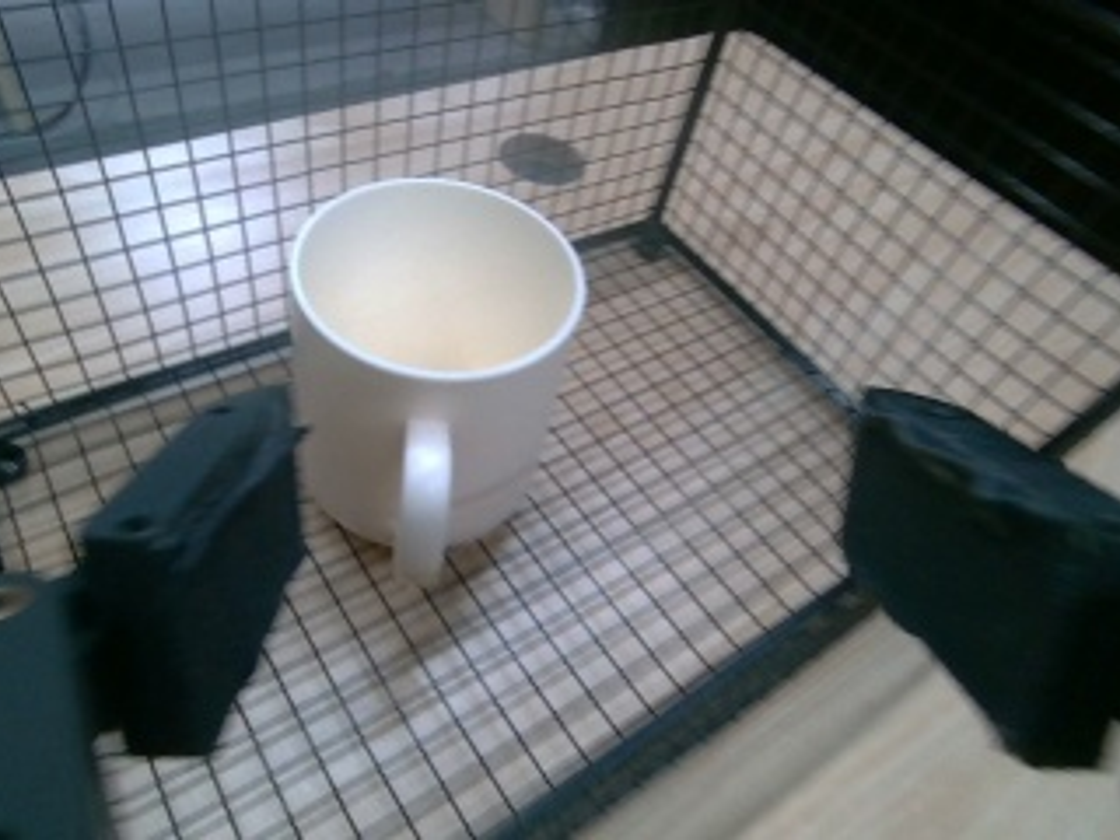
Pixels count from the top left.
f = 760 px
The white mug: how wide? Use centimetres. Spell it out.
Seven centimetres

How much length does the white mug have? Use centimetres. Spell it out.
Twelve centimetres

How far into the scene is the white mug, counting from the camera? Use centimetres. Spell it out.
Twenty-six centimetres

